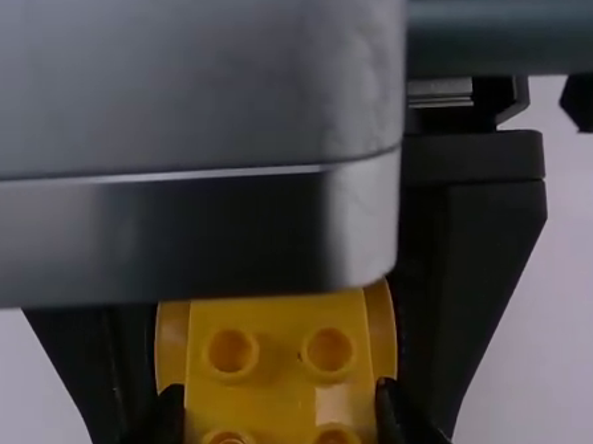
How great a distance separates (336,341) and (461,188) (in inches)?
1.33

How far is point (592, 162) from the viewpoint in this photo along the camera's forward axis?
179mm

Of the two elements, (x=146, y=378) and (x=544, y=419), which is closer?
(x=146, y=378)

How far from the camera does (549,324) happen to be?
151mm

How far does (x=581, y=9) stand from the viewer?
0.206 feet

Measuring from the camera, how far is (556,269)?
0.159 m

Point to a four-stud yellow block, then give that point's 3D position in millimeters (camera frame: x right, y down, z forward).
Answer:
(283, 407), at (-2, 30, 85)

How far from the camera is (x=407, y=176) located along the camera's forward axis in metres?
0.089

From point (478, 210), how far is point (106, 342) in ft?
0.232

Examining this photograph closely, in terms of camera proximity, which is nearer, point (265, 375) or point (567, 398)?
point (265, 375)

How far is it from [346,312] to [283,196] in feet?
0.171

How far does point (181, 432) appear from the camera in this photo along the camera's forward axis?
80 millimetres

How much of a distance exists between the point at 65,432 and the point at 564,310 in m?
0.142

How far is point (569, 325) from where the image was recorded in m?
0.151

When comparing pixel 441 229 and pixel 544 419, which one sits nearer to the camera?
pixel 441 229

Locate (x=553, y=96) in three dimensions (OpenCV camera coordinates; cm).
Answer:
(9.4, -4.6, 19.3)

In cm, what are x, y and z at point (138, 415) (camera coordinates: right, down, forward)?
(-3.1, 3.8, 10.1)

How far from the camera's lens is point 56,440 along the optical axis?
5.16 inches
